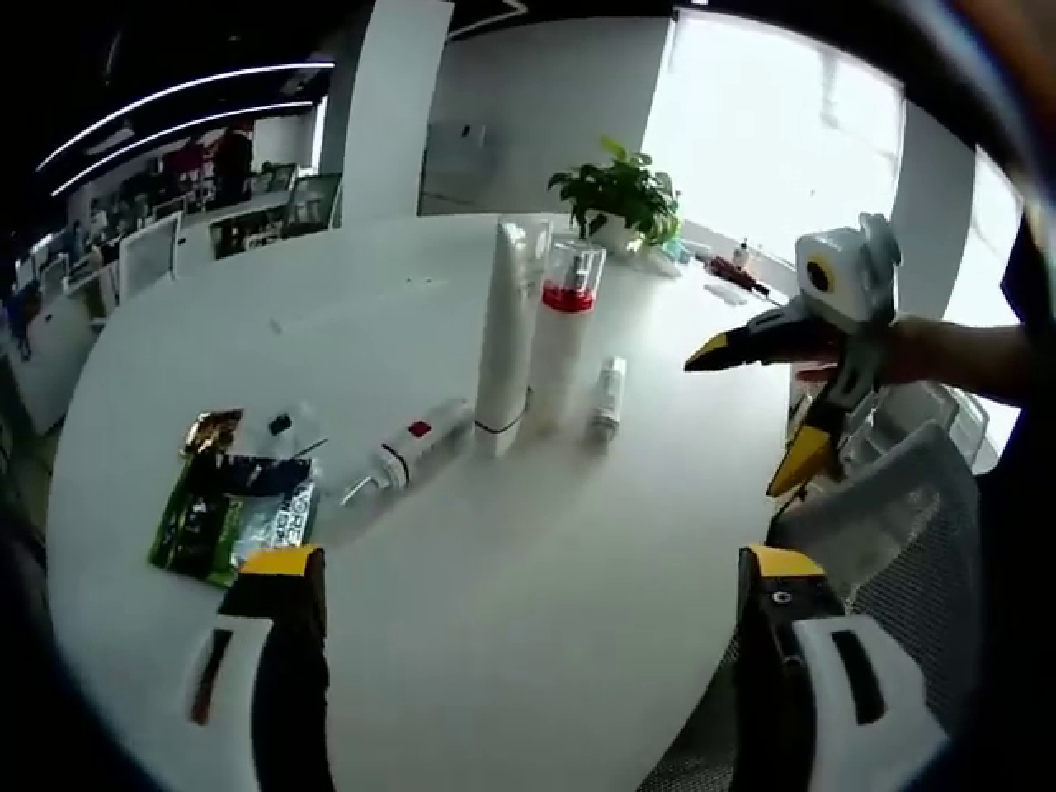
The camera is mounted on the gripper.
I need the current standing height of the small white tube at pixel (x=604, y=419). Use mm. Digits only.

29

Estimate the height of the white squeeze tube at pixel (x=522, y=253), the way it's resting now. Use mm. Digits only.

174

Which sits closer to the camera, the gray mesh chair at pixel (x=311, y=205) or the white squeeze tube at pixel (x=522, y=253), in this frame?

white squeeze tube

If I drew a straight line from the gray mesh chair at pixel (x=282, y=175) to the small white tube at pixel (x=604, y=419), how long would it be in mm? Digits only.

3842

